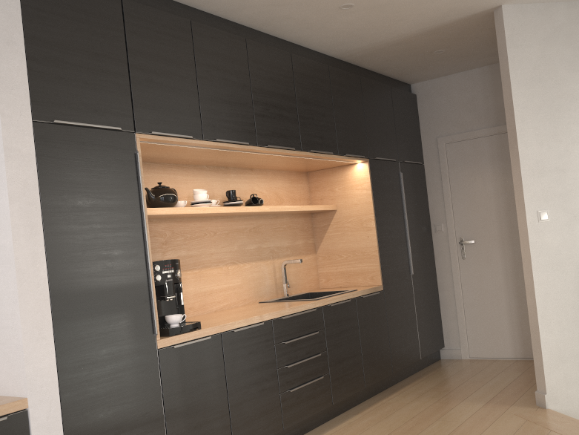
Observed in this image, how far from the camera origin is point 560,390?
14.5 ft

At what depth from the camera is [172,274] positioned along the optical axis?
3.55 metres

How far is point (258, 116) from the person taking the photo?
13.8 ft

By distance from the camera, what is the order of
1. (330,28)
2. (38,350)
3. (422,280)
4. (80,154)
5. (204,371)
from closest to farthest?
(38,350) → (80,154) → (204,371) → (330,28) → (422,280)

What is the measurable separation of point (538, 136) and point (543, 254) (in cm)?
78

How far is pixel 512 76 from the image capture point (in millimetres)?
4484

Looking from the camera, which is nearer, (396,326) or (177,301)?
(177,301)

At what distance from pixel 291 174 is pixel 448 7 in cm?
185

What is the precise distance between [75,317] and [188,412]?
2.88 ft

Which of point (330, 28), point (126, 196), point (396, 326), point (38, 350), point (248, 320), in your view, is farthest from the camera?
point (396, 326)

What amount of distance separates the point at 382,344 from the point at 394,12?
2.55 metres

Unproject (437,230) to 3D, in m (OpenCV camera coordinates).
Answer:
(1.43, 0.13, 6.43)

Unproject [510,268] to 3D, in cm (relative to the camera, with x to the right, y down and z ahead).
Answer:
(201, 46, 607)

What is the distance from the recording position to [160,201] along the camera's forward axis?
3935 mm

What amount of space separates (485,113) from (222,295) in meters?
3.13

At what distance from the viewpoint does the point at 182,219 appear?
438 cm

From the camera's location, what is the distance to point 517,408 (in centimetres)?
446

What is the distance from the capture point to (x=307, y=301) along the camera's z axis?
15.1 feet

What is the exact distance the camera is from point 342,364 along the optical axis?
15.6ft

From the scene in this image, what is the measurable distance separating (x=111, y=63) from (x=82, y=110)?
1.09 feet

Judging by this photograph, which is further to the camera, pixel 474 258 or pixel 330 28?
pixel 474 258

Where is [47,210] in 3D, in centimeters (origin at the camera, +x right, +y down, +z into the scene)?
(-105, -3, 280)

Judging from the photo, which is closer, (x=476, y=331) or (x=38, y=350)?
(x=38, y=350)
